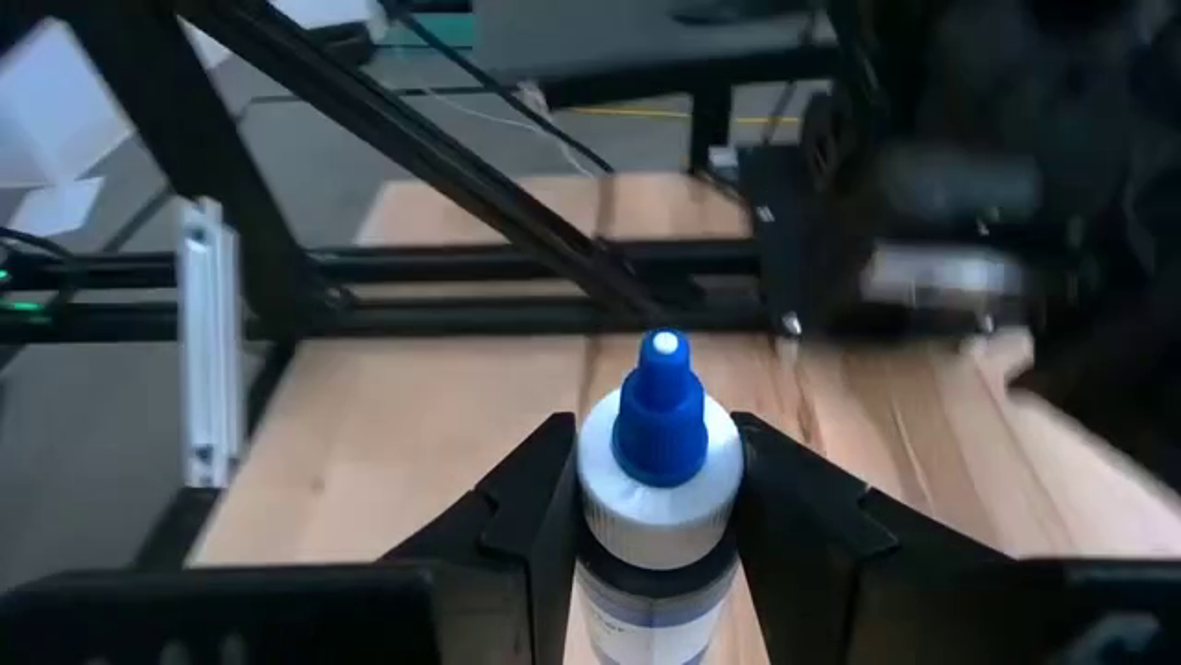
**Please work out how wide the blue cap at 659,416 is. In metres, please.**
0.012 m.

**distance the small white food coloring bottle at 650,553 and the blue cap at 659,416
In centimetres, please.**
2.4 cm.

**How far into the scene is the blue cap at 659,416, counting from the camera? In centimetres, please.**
8.3 cm.

